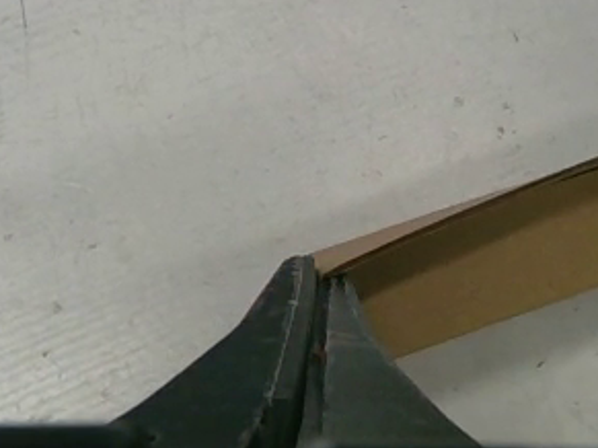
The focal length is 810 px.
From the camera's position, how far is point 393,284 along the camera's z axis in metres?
0.16

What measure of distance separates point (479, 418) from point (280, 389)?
168mm

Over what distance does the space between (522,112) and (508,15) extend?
0.04 m

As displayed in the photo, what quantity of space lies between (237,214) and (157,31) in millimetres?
67

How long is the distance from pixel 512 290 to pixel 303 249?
0.295 feet

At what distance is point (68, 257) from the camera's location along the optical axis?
235mm

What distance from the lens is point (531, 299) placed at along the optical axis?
17.3 centimetres

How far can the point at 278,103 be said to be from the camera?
0.863 feet

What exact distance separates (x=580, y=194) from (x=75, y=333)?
140 millimetres

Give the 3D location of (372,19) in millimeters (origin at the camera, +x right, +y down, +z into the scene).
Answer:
(26, -72, 281)

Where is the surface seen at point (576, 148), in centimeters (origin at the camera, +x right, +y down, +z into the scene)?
(9.8, -2.6, 27.9)

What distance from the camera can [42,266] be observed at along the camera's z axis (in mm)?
233

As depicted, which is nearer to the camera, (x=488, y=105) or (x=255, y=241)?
(x=255, y=241)

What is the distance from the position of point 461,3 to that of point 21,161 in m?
0.16

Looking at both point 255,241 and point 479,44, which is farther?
point 479,44

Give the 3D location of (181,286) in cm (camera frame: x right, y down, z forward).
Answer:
(-3.4, 1.8, 23.9)

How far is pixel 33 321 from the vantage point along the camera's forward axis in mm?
228

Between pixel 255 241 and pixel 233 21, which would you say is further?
pixel 233 21

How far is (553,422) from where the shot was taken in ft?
0.81

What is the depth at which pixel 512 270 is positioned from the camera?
0.17 m

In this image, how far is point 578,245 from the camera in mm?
175
